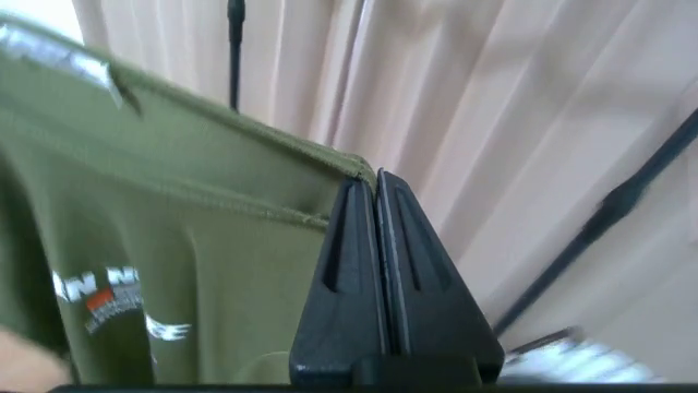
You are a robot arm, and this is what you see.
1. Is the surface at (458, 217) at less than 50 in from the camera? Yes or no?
Yes
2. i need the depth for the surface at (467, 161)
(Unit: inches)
Approximately 32.5 in
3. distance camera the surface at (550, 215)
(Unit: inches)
Approximately 30.8 in
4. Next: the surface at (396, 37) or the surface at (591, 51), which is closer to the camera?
The surface at (591, 51)
